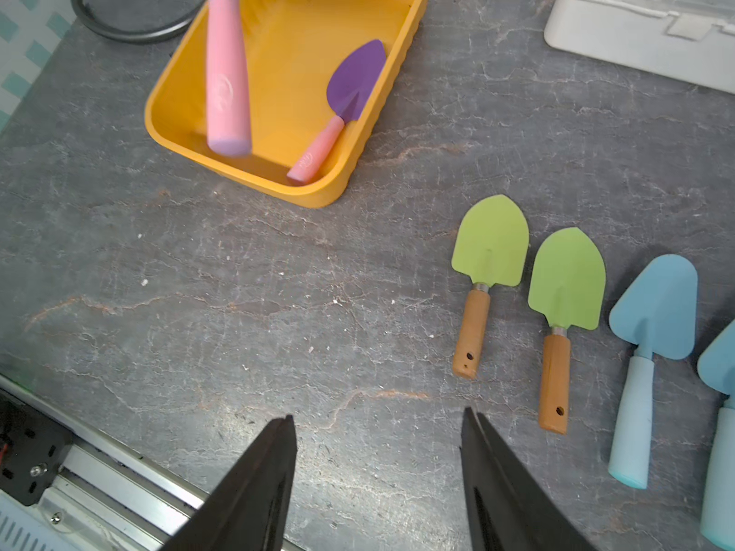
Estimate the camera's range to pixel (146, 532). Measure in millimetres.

323 mm

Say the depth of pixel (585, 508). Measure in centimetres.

28.0 cm

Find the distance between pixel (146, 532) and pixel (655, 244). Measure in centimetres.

59.6 cm

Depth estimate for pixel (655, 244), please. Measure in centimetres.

32.1 cm

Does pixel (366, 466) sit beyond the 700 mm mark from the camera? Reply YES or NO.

NO

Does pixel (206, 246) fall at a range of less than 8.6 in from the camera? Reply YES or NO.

NO

